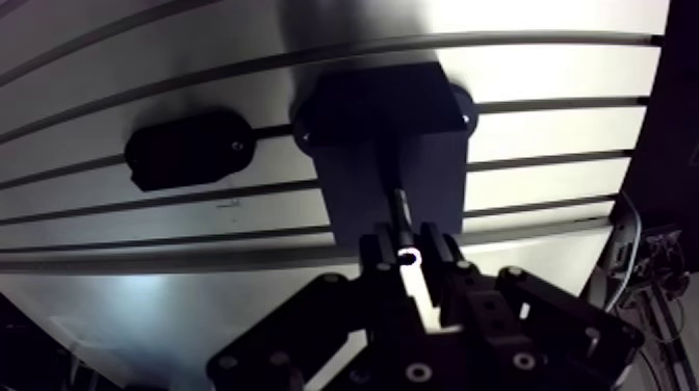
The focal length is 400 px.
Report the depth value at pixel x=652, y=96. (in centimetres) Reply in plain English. Measured from the camera, pixel x=652, y=96 is 23.3 cm away.
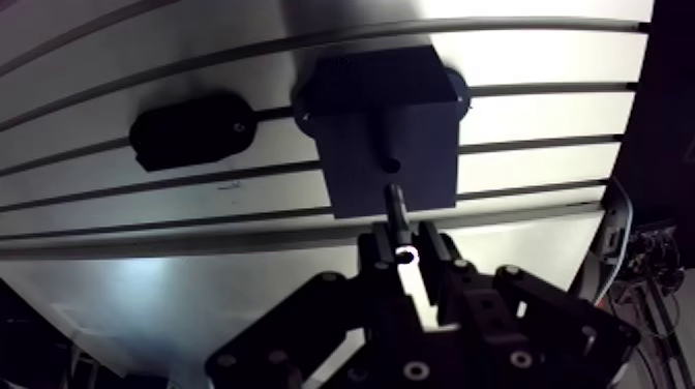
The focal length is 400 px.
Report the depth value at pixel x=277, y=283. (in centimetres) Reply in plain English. Measured from the camera, pixel x=277, y=283 is 40.2 cm away.
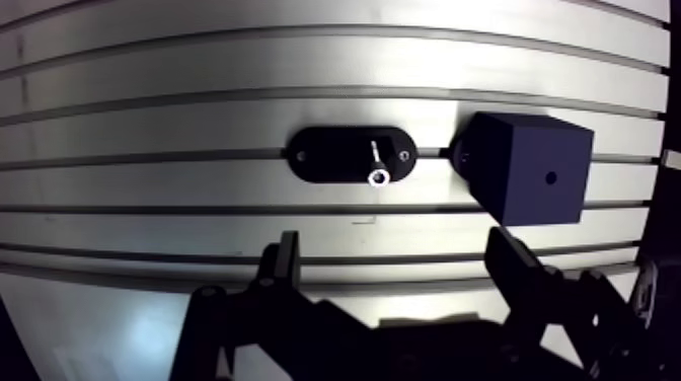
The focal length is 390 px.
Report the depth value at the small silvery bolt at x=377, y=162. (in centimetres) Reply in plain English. Measured from the camera, the small silvery bolt at x=377, y=162 is 27.5 cm away.
